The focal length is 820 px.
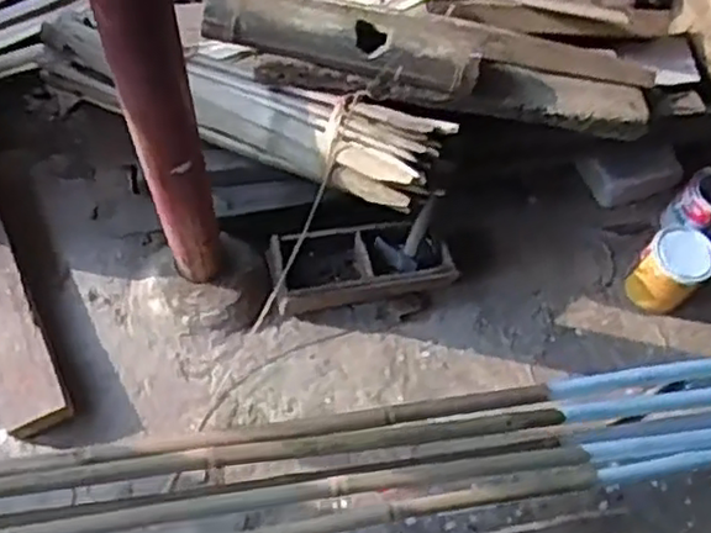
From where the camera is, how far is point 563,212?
4.905ft

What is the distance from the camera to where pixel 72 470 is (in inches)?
41.36

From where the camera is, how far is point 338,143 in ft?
3.994

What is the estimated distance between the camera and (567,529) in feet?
4.117

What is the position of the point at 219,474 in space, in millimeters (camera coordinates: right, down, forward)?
(-208, 317, 1246)

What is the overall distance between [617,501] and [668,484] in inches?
3.56

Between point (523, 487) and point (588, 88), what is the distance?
24.47 inches

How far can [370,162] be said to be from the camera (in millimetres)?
1212

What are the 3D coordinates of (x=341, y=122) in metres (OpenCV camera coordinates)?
(-0.021, -0.215, 1.219)

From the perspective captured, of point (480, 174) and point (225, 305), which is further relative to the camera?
point (480, 174)

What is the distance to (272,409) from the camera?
4.237 ft

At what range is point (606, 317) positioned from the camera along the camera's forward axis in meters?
1.405

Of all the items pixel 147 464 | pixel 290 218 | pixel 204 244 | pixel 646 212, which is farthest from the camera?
pixel 646 212

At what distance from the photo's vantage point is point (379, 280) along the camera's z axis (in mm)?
1353

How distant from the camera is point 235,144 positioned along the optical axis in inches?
50.57

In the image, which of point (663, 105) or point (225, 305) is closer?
point (225, 305)

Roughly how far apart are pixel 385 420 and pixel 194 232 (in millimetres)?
376

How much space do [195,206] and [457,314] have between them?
1.649ft

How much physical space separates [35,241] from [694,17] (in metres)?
1.185

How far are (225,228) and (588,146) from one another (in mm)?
670

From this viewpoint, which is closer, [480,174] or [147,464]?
[147,464]

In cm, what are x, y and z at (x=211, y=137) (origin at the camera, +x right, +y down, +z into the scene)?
(-22.6, -20.3, 128.4)

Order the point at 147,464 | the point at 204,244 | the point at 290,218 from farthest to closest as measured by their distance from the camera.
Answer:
the point at 290,218, the point at 204,244, the point at 147,464
